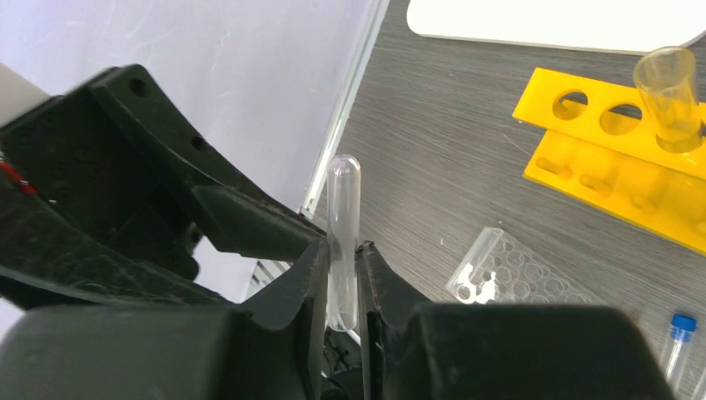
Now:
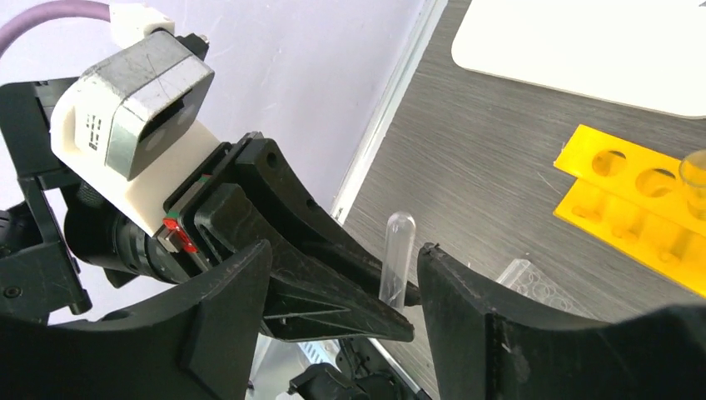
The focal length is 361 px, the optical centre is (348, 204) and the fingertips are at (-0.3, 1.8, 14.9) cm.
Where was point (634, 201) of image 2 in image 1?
[600, 142]
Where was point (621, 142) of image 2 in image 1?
[580, 79]
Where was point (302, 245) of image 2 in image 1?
[191, 191]
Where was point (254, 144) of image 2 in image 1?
[118, 71]
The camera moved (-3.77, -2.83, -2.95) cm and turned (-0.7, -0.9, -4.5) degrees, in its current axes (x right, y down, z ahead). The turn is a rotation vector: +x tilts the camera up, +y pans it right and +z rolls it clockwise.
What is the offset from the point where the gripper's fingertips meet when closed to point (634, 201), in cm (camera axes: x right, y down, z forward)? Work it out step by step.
Same point in image 1: (600, 142)
Lens distortion: small
Without the rotation = (600, 142) rotated by (0.7, 0.9, 4.5) degrees = (613, 157)
Parallax in y = 157 - 201 = -44 px
Pixels from centre = 157 - 204 = -47 px
Depth = (focal length * move down - pixels from centre * move ahead) / parallax = (361 * (-2.83) - (-47) * (-2.95)) / (-44) = (-1021.63 - 138.65) / (-44) = -1160.28 / (-44) = 26.4 cm
Right of the camera ~ 21.2 cm
Down from the camera ~ -0.2 cm
From the fingertips = (right, down, depth) - fingertips = (21.2, -0.2, 26.4) - (-0.3, 1.8, 14.9) = (21.5, -2.0, 11.5) cm
Between the fingers? no
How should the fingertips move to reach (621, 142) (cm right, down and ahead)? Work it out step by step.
Same point in image 1: (580, 79)
Lens distortion: small
Without the rotation = (580, 79) rotated by (0.7, 0.9, 4.5) degrees = (598, 92)
Parallax in y = 92 - 142 = -50 px
Pixels from centre = 92 - 204 = -112 px
Depth = (focal length * move down - pixels from centre * move ahead) / parallax = (361 * (-2.83) - (-112) * (-2.95)) / (-50) = (-1021.63 - 330.4) / (-50) = -1352.03 / (-50) = 27.0 cm
Right of the camera ~ 20.7 cm
Down from the camera ~ -4.7 cm
From the fingertips = (right, down, depth) - fingertips = (20.7, -4.7, 27.0) - (-0.3, 1.8, 14.9) = (21.0, -6.5, 12.1) cm
Between the fingers? no
